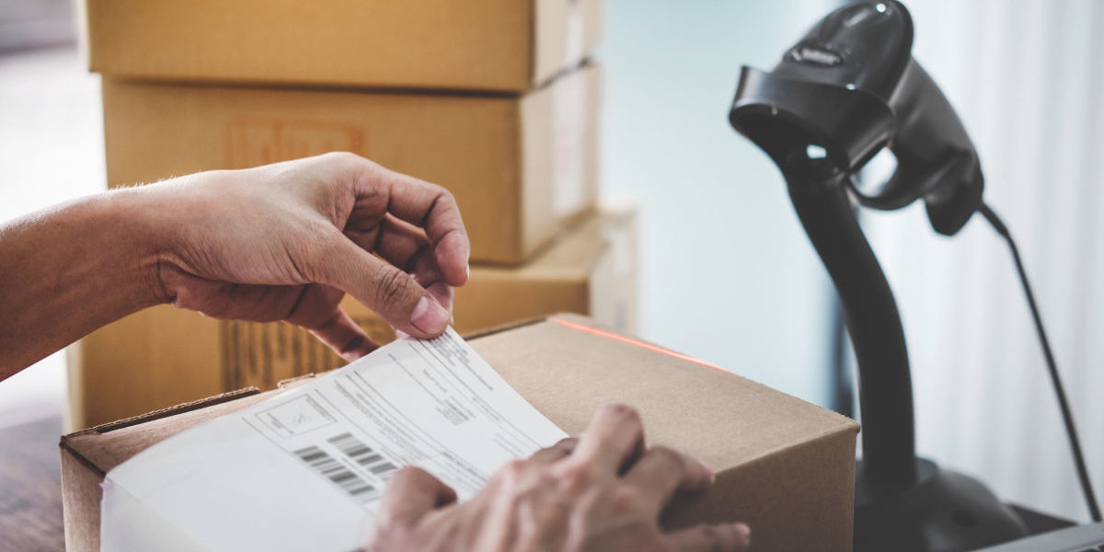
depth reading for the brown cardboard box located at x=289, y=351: 0.949 m
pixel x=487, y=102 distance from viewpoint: 0.908 m
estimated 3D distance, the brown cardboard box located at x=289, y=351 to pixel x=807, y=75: 0.411 m
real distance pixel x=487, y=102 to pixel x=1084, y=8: 0.642 m
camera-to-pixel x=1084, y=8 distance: 1.278 m
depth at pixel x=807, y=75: 0.703 m
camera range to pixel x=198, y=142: 0.942 m
